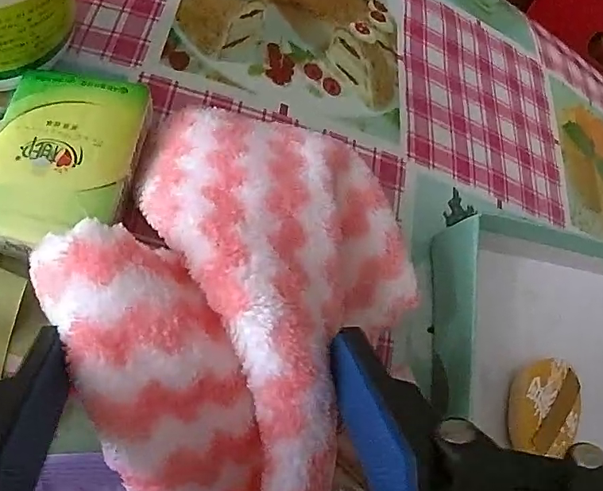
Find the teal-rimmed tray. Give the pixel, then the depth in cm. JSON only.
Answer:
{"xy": [566, 237], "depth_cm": 21.7}

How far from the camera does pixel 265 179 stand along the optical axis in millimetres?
136

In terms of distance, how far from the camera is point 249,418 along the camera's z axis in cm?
11.3

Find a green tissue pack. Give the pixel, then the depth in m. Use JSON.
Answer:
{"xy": [61, 165], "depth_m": 0.133}

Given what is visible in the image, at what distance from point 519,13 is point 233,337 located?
0.337 meters

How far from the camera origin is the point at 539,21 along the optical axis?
39.7 centimetres

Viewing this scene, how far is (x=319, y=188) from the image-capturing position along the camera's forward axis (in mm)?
143

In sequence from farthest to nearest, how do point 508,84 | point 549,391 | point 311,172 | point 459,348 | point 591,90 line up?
point 591,90, point 508,84, point 549,391, point 459,348, point 311,172

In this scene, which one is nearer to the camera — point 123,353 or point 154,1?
point 123,353

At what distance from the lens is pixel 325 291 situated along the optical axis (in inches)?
5.13

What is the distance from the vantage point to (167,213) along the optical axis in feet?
0.420

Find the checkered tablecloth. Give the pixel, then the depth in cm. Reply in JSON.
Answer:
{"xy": [478, 78], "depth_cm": 26.6}

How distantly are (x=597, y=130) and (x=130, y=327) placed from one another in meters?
0.358

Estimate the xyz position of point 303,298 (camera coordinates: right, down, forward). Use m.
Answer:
(0.001, 0.013, 0.121)

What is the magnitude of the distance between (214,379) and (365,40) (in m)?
0.192

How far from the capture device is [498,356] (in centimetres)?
21.0

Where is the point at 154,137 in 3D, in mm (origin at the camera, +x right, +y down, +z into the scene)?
(-49, -36, 155)

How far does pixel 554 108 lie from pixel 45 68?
0.306 meters

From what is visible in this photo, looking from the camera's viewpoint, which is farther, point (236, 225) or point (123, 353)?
point (236, 225)

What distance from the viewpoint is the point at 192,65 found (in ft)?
0.617
